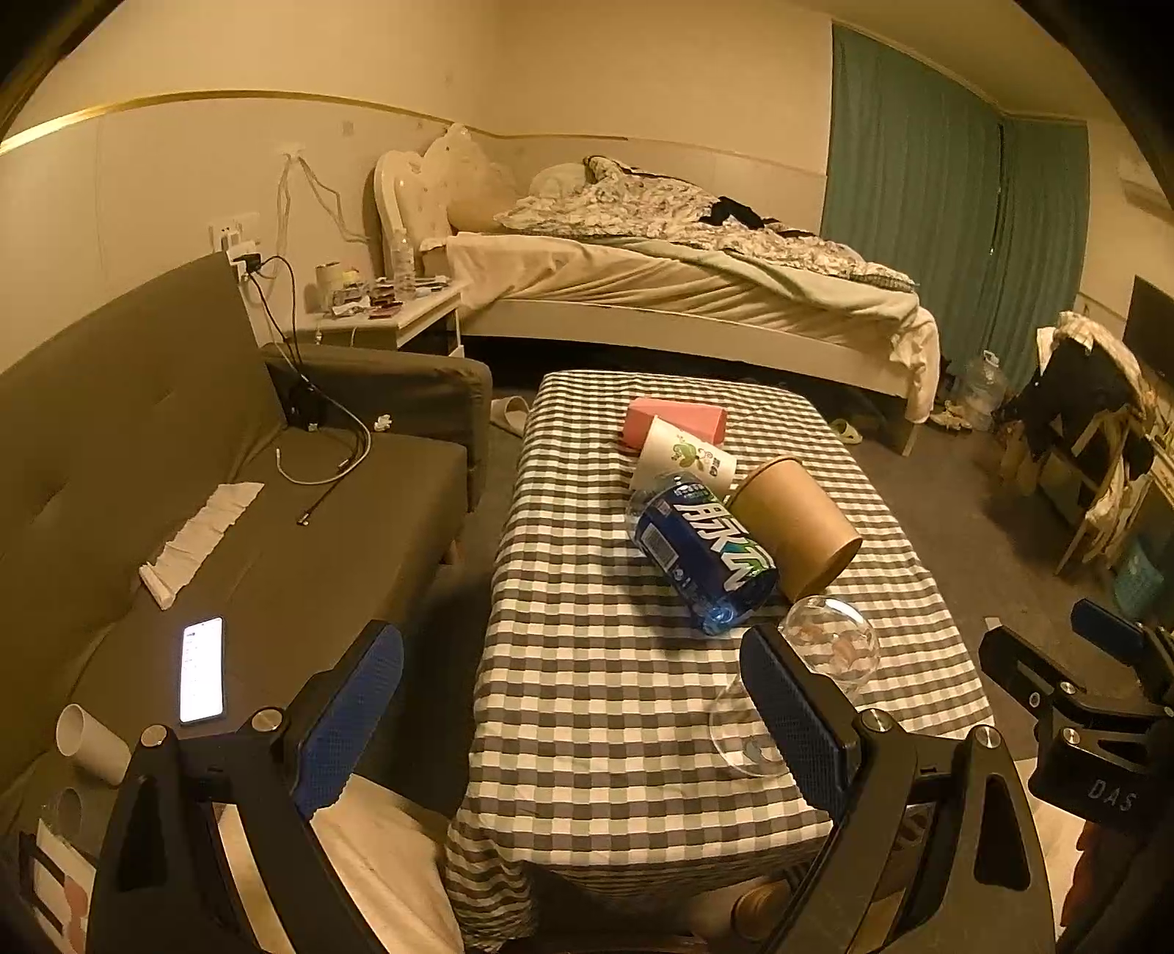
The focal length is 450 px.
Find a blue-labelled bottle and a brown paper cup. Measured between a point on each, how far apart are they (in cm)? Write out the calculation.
Blue-labelled bottle: pixel (682, 528), depth ≈ 29.2 cm
Brown paper cup: pixel (780, 501), depth ≈ 30.2 cm
Gap across the image ≈ 7.9 cm
Depth gap = 30.2 - 29.2 = 1.0 cm
Distance = √(gap across the image² + depth gap²) = √(7.9² + 1.0²) = 8.0 cm
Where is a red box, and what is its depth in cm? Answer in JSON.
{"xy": [703, 422], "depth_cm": 41.3}
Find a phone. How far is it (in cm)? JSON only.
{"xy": [202, 671], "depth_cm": 41.1}
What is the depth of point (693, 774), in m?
0.217
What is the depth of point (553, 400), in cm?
54.5
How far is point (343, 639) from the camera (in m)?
0.504
